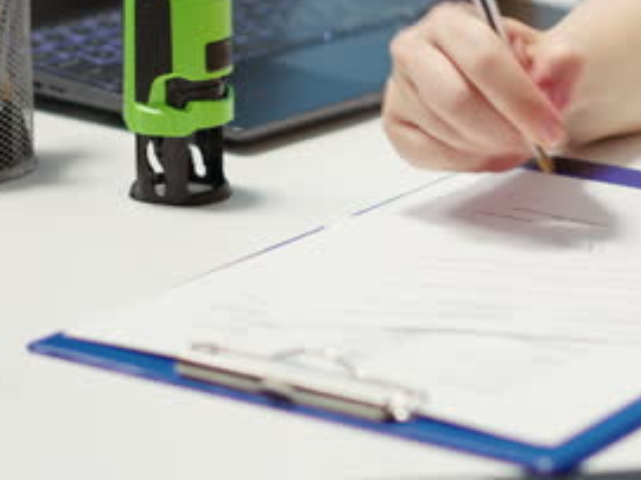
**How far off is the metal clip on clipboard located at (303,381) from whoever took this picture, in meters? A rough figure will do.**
0.81 m.

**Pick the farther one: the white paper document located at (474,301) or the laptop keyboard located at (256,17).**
The laptop keyboard.

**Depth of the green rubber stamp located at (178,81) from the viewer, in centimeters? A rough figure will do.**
98 cm.

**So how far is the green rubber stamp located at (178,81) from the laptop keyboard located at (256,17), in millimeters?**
253 mm.

